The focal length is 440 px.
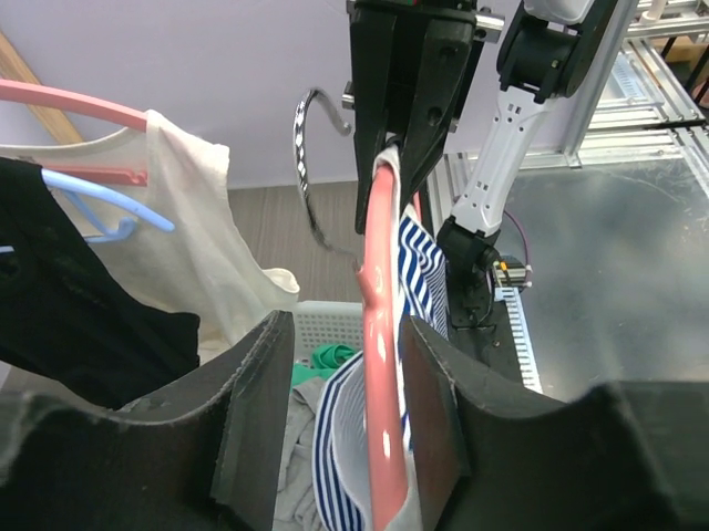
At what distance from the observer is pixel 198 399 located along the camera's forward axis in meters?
0.074

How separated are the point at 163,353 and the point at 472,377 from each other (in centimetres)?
48.4

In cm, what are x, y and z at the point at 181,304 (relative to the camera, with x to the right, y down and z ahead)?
(-22.7, 4.8, 56.5)

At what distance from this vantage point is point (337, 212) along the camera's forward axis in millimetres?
874

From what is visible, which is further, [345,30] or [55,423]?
[345,30]

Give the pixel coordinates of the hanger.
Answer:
[382,333]

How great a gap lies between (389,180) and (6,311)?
0.390 meters

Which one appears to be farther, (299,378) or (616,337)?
(616,337)

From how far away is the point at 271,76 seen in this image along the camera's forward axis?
78.2 centimetres

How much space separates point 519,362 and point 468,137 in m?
0.489

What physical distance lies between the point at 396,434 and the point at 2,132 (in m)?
0.934

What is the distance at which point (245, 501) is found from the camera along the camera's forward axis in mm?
76

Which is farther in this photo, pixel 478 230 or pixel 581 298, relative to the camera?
pixel 581 298

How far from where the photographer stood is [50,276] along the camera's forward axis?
1.189ft

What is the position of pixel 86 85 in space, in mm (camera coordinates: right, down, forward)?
(-499, -339, 799)

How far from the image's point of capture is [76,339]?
1.454 feet

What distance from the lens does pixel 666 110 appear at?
3.043ft

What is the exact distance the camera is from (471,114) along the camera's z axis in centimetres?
86.3
